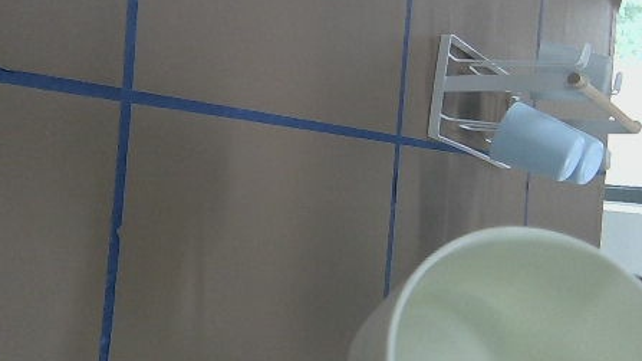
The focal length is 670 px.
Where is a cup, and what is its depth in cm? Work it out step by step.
Position in the image: (532, 141)
Edge pixels: (526, 170), (550, 117)
Size in the image = √((550 - 526)² + (170 - 117)²) = 58 px
True size ≈ 7.0 cm
Distance from the camera = focal length × true size / size in the image = 670 × 7.0 / 58 = 80.9 cm
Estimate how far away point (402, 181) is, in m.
0.798
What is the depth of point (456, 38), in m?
0.856
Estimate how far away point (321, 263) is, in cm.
69.1
